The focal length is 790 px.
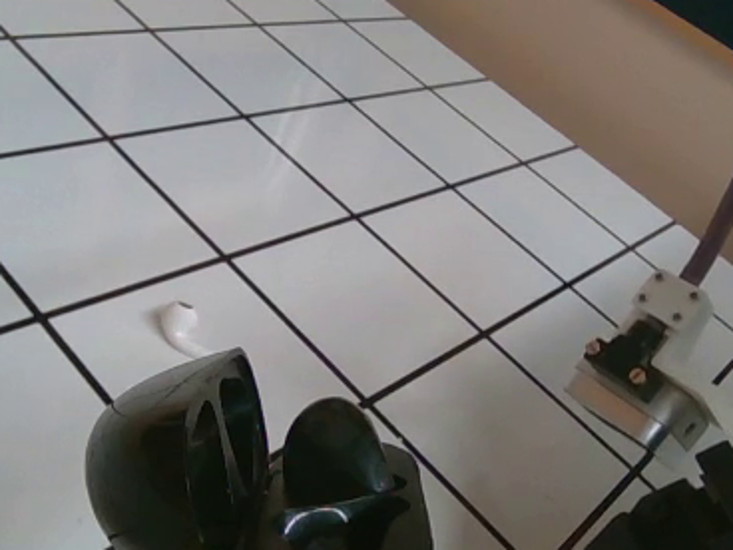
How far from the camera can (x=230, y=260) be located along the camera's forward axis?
14.99 inches

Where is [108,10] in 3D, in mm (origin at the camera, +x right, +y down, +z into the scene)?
(-170, -173, 522)

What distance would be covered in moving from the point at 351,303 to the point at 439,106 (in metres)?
0.27

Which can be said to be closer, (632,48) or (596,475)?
(596,475)

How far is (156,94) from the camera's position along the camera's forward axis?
46.7 cm

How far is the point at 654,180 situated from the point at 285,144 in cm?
36.7

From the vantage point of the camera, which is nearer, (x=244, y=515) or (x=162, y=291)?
(x=244, y=515)

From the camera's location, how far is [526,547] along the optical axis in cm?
31.9

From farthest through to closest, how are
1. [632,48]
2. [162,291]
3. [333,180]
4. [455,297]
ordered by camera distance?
[632,48] > [333,180] > [455,297] > [162,291]

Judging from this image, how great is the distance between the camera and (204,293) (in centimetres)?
35.5

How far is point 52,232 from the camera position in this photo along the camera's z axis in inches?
13.57

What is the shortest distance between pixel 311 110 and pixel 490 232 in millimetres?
143

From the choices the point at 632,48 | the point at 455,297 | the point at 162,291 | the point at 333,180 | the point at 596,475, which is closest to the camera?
the point at 162,291

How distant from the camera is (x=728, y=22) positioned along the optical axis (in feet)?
2.12

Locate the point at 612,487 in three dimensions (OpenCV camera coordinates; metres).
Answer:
(0.115, 0.100, 0.369)

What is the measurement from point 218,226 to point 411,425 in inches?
5.53

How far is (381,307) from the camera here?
0.40 m

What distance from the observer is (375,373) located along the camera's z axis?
1.188 ft

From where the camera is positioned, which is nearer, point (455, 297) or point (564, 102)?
point (455, 297)

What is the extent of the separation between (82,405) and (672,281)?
212 mm

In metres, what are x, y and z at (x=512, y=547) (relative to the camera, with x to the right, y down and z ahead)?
(0.059, 0.111, 0.317)

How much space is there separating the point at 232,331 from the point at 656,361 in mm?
173

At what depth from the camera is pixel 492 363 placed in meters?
0.40
